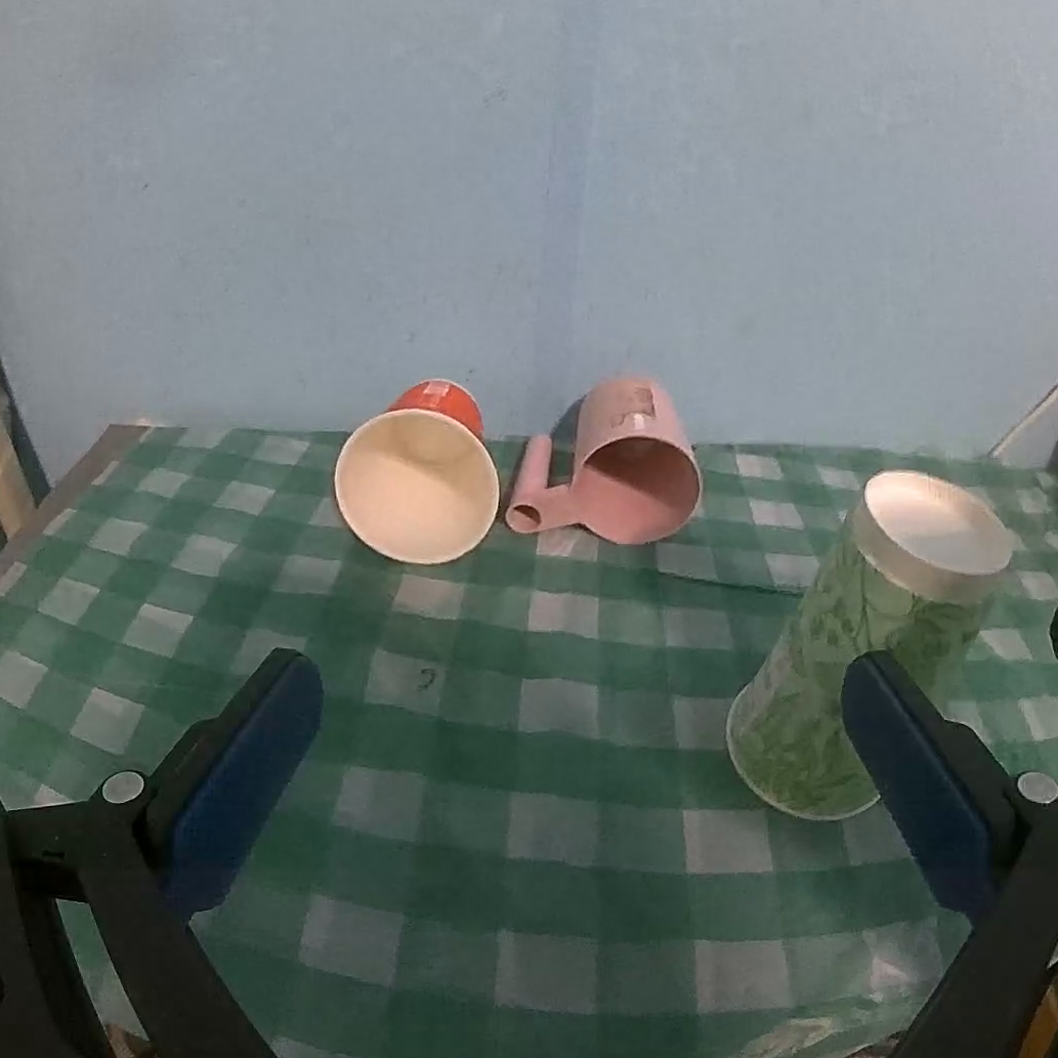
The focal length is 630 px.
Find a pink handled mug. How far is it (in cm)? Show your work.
Location: (636, 478)
Edges: (600, 536), (616, 379)
Span in pixels = √((616 − 600)² + (536 − 379)²) = 158 px
Actual span ≈ 10.1 cm
Distance from the camera = focal length × actual span / span in pixels = 630 × 10.1 / 158 = 40.3 cm
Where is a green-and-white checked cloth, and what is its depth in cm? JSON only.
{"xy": [517, 881], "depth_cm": 19.6}
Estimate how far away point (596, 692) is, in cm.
27.9
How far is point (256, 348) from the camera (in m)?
0.415
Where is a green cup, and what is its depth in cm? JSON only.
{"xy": [916, 562], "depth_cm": 17.2}
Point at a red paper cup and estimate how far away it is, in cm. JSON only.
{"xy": [415, 478], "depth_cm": 35.4}
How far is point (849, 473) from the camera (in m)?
0.475
